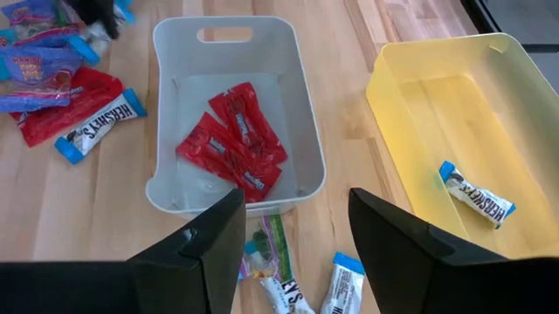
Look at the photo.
Query: is the yellow bin at [524, 87] on the gripper's right side
Result: yes
Query: Left/right offset of the grey bin at [307, 131] with respect to the end effector, in cm? Leave out the unit. Count right as positive.
Result: 1.7
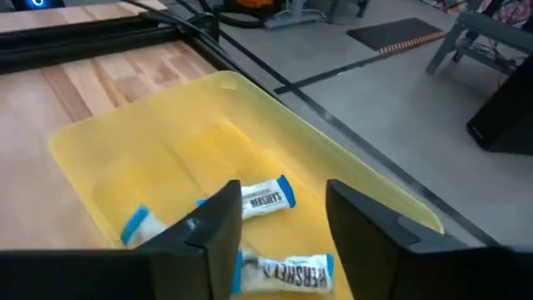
Query: is the yellow bin at [249, 167] on the gripper's right side
Result: no
